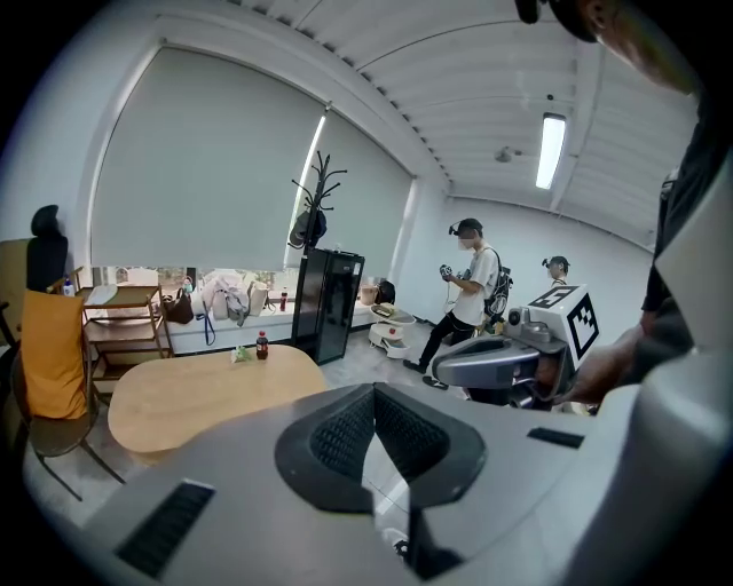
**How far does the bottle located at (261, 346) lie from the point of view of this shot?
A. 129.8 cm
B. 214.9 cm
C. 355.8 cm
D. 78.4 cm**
D

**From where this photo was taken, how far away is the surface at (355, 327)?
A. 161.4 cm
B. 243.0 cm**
B

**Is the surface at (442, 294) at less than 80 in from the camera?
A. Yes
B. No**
B

